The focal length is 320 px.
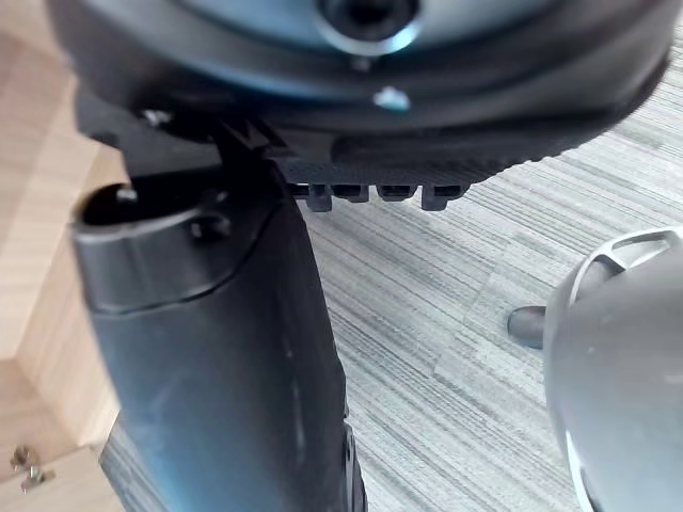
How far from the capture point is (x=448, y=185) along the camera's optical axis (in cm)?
8.8

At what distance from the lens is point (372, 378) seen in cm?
60.9

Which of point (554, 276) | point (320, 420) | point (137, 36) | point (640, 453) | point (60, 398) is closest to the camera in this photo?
point (137, 36)

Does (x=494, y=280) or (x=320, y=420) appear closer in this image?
(x=320, y=420)

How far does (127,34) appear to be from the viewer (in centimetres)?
3.7

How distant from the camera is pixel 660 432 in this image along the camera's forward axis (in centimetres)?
12.7

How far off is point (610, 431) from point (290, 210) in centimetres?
17.8

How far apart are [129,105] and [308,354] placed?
2.02 inches

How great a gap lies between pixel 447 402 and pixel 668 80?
2.000 ft

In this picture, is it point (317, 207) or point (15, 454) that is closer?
point (317, 207)

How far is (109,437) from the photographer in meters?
0.852

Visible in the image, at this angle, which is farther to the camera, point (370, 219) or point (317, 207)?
point (370, 219)

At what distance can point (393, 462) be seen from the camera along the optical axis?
588 mm

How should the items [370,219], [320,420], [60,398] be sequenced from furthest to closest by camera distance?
[60,398], [370,219], [320,420]

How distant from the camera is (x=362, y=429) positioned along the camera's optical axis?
611 mm

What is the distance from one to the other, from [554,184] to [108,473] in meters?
1.177

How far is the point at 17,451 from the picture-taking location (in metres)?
0.704

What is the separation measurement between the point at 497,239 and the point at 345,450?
0.532 metres

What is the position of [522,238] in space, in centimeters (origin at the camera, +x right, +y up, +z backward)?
(28.5, 3.8, -53.2)

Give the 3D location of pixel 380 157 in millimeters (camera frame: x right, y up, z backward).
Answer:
(6, 21, -64)

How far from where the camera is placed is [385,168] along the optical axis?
7.2 centimetres

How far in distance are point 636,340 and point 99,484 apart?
1077 mm

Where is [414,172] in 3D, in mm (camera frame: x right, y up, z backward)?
(15, 21, -76)
